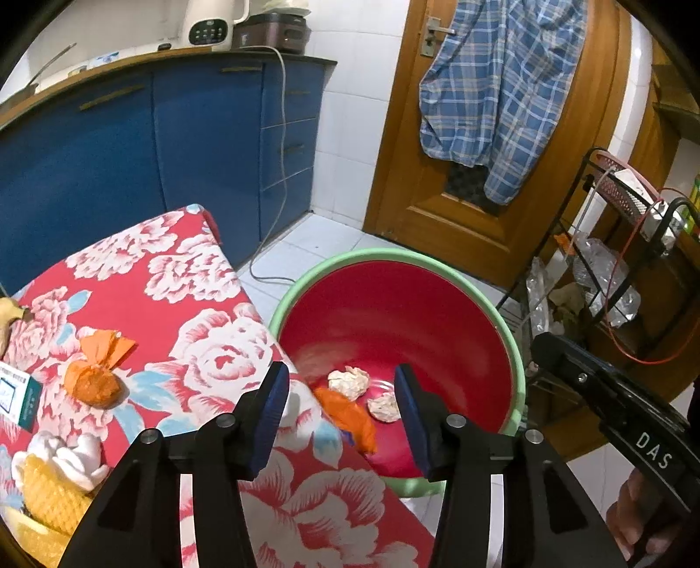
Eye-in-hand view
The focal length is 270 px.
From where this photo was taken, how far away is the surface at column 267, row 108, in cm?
Somewhere near 69.1 cm.
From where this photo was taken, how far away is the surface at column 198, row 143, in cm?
Somewhere near 54.2 cm.
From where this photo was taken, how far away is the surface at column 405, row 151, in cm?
Somewhere near 93.5 cm.
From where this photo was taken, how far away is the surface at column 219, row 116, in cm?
Somewhere near 54.8 cm.
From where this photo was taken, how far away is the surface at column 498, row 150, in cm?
Somewhere near 71.8 cm.
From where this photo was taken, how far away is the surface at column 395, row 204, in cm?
Somewhere near 111.3 cm.
